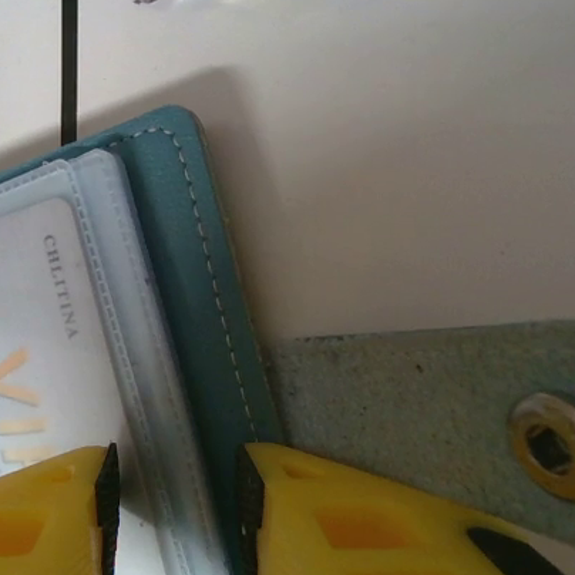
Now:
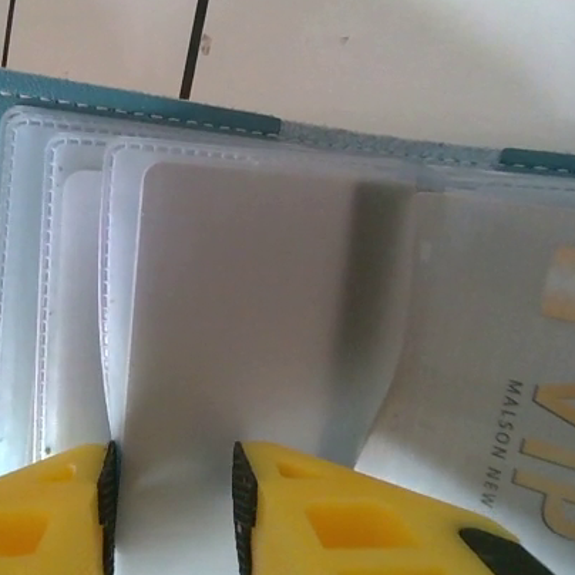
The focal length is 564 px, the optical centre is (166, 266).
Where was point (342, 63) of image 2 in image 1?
out of view
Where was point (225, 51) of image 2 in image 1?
out of view
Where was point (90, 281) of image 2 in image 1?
out of view
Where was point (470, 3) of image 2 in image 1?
out of view
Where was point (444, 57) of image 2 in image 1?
out of view
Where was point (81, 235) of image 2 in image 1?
out of view
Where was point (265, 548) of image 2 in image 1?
on the gripper
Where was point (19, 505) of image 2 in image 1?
on the gripper
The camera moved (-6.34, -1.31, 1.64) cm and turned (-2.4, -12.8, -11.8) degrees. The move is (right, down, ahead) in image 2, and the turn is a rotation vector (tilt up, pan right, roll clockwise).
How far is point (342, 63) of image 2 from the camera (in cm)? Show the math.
In image 1: out of view, so can't triangulate
Estimated depth ≈ 12.5 cm
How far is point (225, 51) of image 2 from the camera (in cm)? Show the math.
In image 1: out of view, so can't triangulate
Estimated depth ≈ 14.7 cm
